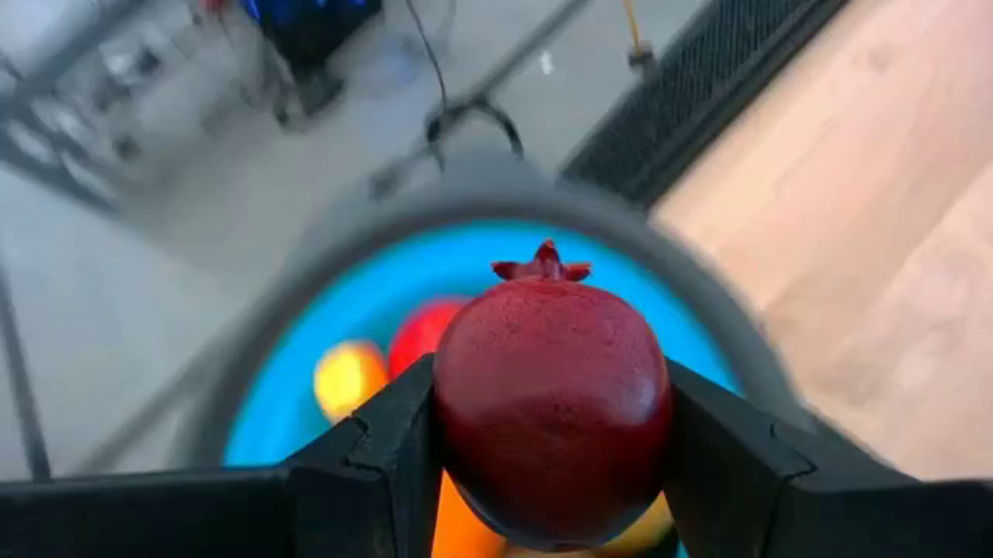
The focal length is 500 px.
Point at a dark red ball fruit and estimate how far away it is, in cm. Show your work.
Location: (553, 389)
Opposite edges: (456, 318), (652, 501)
Size in the image = √((652 - 456)² + (501 - 318)²) = 268 px
True size ≈ 4.5 cm
Distance from the camera = focal length · true size / size in the image = 500 · 4.5 / 268 = 8.4 cm
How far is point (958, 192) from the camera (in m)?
0.339
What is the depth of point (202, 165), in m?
2.158
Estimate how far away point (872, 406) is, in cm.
30.2
